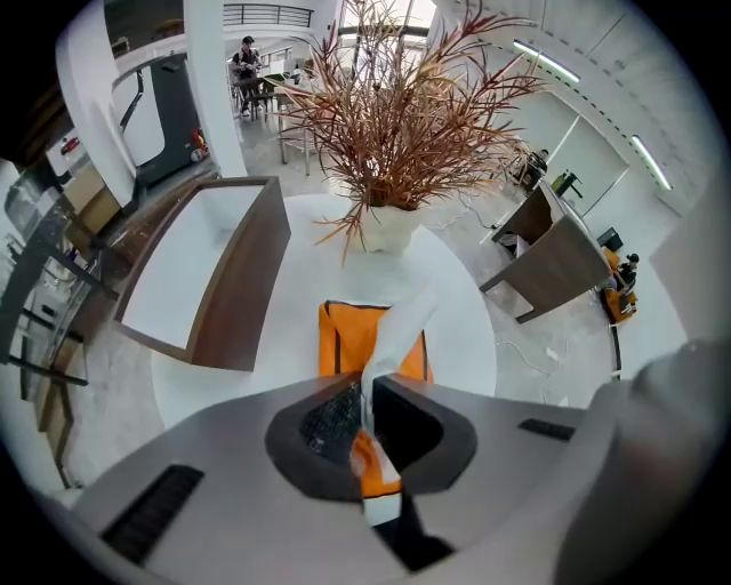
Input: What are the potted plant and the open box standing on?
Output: A round white table
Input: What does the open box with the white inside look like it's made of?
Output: Dark brown wood, or something wood-like
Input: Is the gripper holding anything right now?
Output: Yes, it seems to be holding a thin, white, tissue-like piece.
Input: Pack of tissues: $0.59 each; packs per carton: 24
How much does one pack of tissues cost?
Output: $0.59
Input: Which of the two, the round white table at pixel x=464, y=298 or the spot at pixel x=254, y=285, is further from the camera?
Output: the round white table at pixel x=464, y=298
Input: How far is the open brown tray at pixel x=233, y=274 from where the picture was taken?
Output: 118 millimeters
